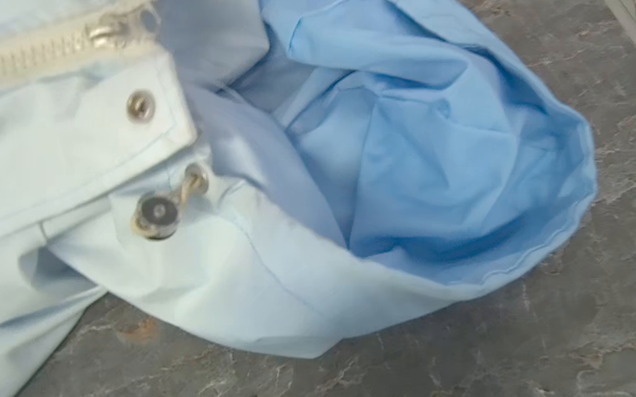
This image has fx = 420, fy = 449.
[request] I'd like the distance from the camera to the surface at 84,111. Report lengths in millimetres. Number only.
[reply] 167
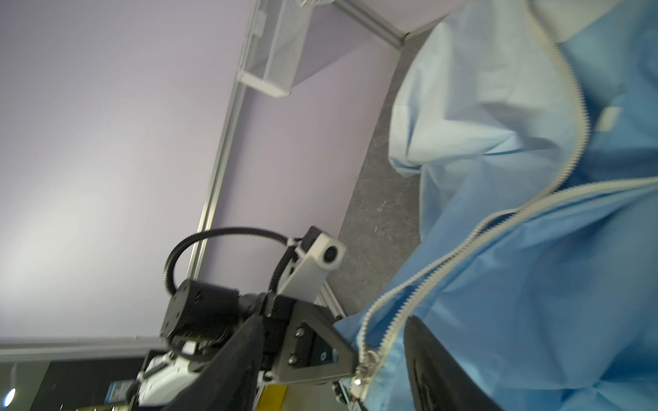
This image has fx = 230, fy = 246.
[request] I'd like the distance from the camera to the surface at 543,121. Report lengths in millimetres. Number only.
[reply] 254
